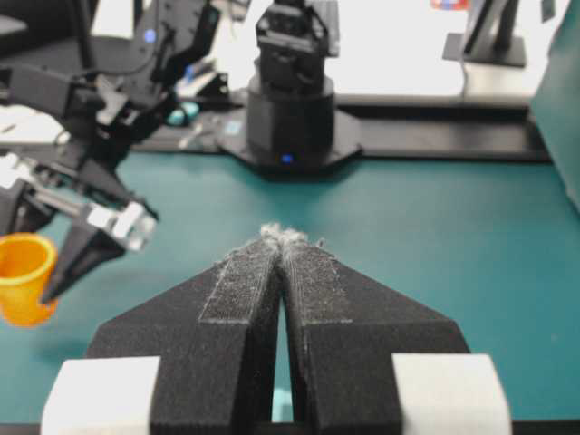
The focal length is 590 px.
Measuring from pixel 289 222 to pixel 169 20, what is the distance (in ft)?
0.778

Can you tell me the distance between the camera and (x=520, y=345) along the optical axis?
494mm

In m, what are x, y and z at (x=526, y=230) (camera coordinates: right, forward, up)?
(0.260, 0.637, -0.005)

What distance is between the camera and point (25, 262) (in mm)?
456

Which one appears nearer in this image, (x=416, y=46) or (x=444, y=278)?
(x=444, y=278)

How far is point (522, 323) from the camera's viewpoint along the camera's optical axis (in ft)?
1.696

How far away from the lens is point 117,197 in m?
0.451

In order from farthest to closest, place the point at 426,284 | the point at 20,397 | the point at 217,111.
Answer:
the point at 217,111
the point at 426,284
the point at 20,397

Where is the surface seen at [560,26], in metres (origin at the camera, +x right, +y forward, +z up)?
(0.312, 0.669, 0.227)

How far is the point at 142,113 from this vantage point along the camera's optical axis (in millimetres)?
525

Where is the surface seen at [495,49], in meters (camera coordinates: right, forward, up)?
(0.349, 0.984, 0.295)

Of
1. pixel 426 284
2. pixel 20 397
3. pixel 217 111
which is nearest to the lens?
pixel 20 397

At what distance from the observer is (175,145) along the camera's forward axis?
75.7 centimetres

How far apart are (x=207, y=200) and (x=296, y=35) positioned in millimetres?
207

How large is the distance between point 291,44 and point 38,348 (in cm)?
38.5

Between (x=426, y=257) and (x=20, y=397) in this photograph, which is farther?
(x=426, y=257)

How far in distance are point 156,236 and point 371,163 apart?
295mm

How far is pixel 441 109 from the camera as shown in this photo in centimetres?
84.2

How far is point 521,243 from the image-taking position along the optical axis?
2.026 feet

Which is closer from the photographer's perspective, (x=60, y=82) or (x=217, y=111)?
(x=60, y=82)

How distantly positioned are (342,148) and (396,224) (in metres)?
0.142

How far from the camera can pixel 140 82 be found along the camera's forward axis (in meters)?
0.526

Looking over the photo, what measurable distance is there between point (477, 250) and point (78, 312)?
39.1 cm
